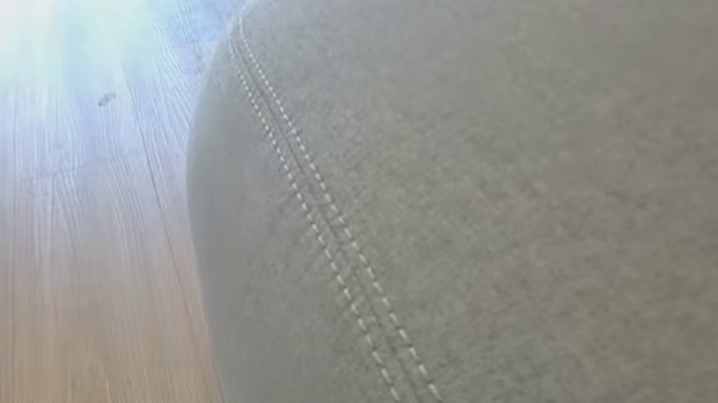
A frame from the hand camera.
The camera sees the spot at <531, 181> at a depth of 8.1 inches.
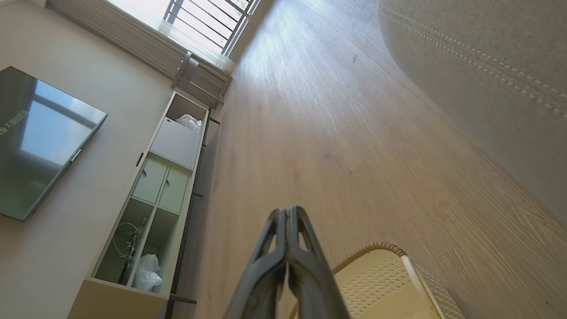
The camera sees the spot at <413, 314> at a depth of 18.8 inches.
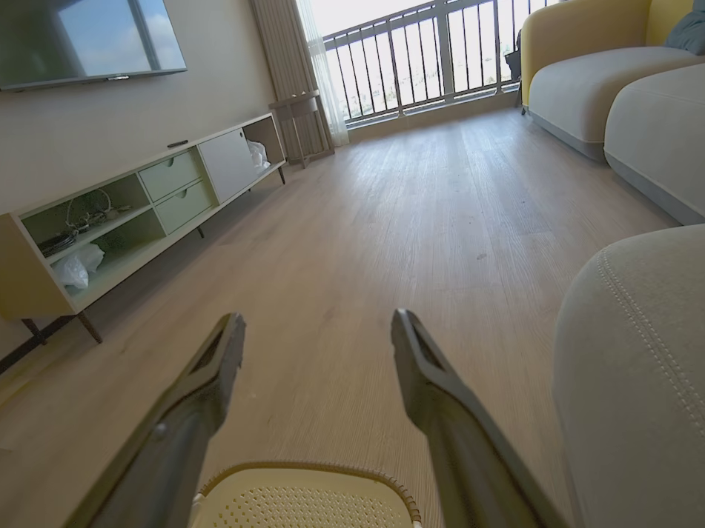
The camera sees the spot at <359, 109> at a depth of 141.8 inches.
